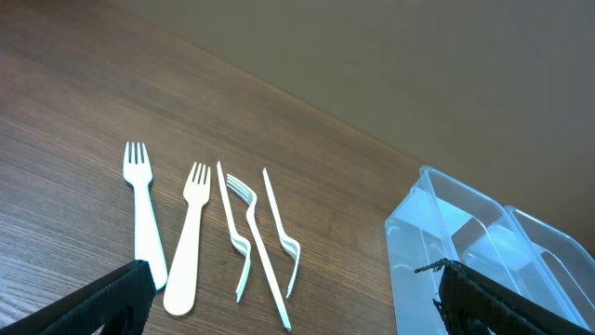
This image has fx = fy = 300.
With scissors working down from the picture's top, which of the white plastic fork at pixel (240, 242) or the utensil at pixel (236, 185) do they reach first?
the utensil
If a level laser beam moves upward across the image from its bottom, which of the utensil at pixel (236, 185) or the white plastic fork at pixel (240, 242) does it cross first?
the white plastic fork
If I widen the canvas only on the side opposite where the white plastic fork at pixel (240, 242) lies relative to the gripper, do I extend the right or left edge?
right
